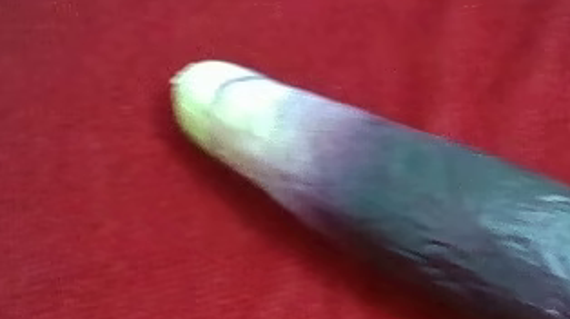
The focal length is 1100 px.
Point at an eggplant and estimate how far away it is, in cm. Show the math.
Pixel: (503, 241)
Edges: (382, 266), (433, 135)
Span in pixels = √((433 - 382)² + (266 - 135)²) = 141 px
Actual span ≈ 3.9 cm
Depth = focal length · actual span / span in pixels = 1100 · 3.9 / 141 = 30.4 cm
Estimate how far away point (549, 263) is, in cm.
28.0
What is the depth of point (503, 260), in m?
0.282
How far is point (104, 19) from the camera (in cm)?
37.7
